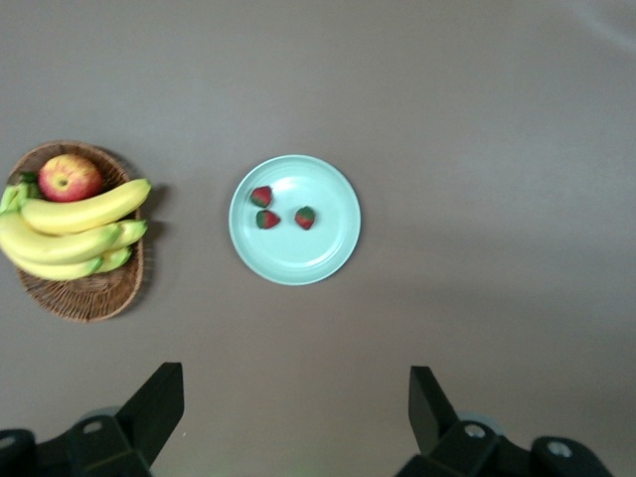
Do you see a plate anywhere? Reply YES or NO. YES
